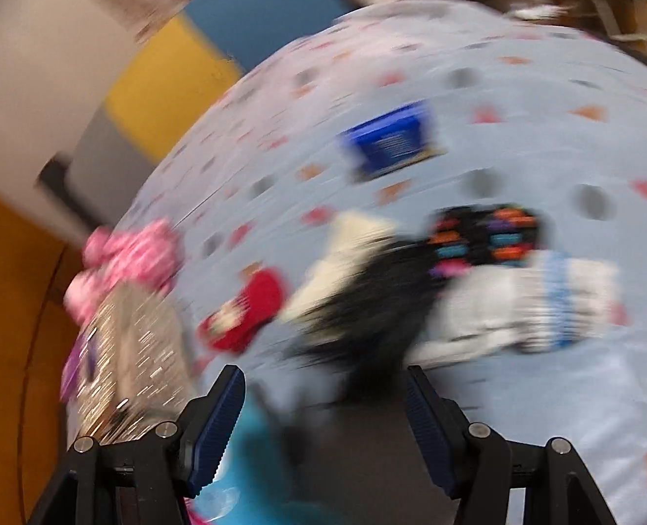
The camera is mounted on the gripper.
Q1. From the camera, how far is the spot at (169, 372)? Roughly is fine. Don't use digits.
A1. ten inches

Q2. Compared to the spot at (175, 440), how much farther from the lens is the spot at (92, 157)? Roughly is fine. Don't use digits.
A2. twenty-nine inches

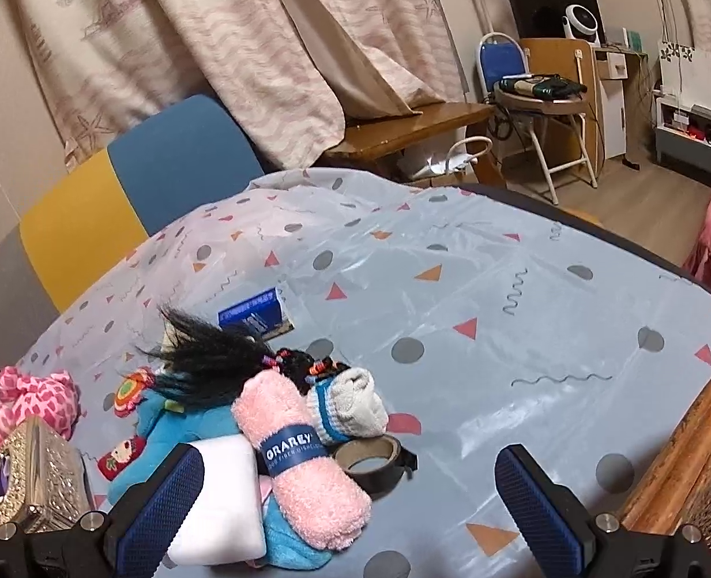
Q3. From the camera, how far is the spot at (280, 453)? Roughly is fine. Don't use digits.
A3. eight inches

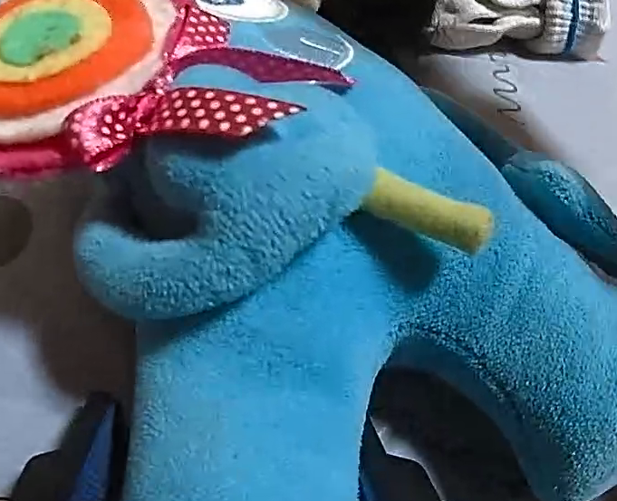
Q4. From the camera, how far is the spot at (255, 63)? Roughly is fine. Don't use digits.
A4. four inches

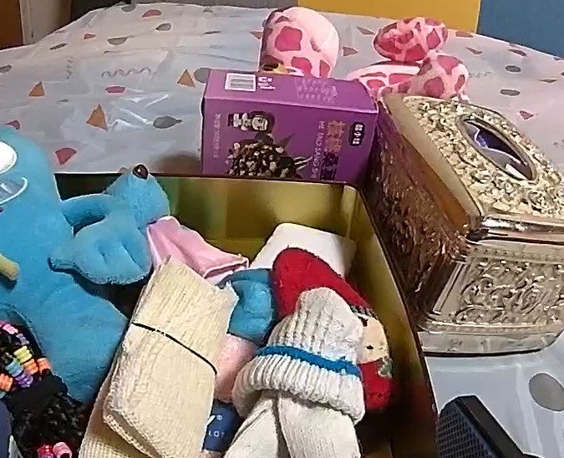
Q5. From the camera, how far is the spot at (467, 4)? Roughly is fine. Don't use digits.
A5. thirty-seven inches

